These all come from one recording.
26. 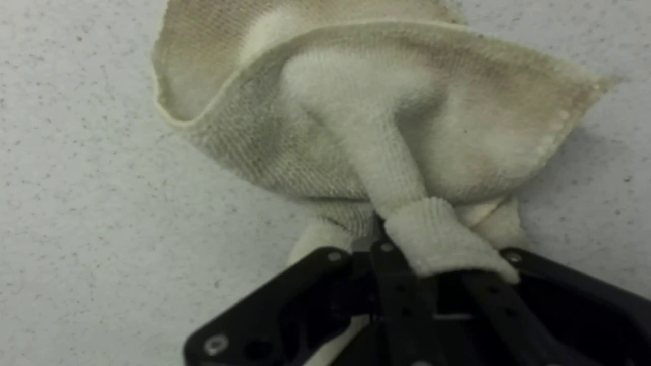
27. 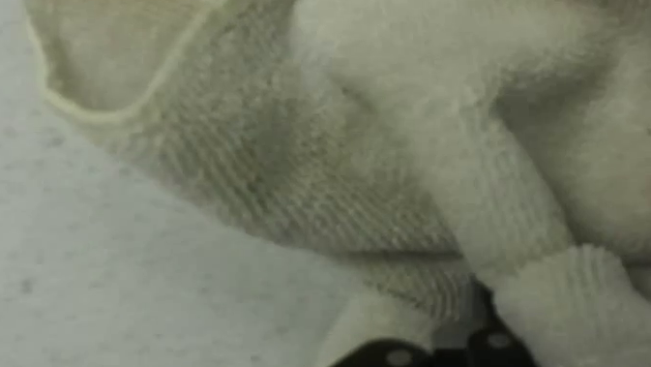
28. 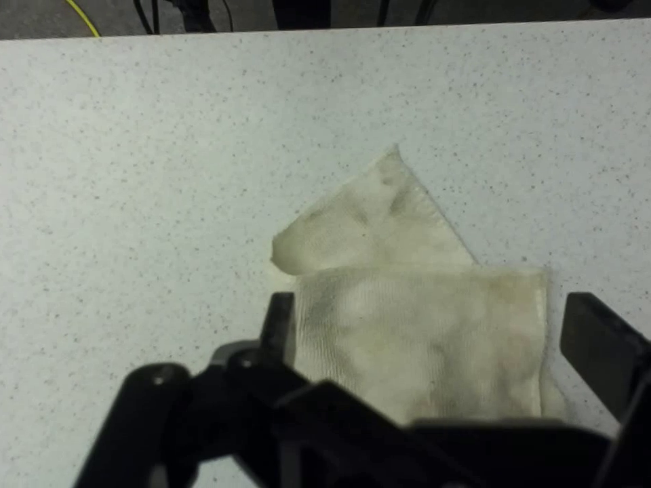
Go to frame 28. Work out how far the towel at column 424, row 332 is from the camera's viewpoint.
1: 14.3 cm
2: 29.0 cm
2: 29.0 cm
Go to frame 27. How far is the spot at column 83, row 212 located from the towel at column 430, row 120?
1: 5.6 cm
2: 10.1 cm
2: 10.1 cm
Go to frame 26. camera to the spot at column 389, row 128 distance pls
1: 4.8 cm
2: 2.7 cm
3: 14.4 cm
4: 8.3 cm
3: 14.4 cm
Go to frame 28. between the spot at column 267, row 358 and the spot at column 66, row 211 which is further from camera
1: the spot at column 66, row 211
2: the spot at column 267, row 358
1: the spot at column 66, row 211
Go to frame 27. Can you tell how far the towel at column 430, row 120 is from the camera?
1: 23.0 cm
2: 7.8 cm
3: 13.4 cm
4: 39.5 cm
3: 13.4 cm
